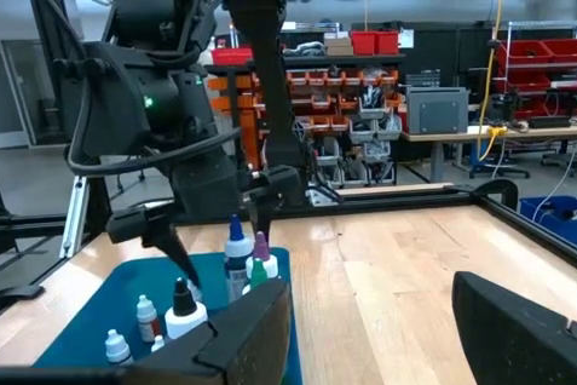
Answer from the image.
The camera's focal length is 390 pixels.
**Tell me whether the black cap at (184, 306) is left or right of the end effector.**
left

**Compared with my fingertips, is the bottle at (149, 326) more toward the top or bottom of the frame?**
bottom

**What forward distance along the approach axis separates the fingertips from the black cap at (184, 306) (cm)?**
13.0 cm

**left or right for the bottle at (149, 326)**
left

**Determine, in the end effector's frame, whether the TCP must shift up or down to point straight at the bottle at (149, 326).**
down

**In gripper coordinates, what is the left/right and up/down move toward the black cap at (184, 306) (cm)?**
11.2 cm left, 9.2 cm down

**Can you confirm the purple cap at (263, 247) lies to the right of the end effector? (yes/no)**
no

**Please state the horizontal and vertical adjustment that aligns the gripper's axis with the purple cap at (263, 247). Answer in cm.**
7.3 cm left, 8.6 cm down

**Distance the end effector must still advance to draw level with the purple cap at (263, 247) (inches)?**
8.4 in

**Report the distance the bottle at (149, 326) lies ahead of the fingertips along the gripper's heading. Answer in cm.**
23.2 cm

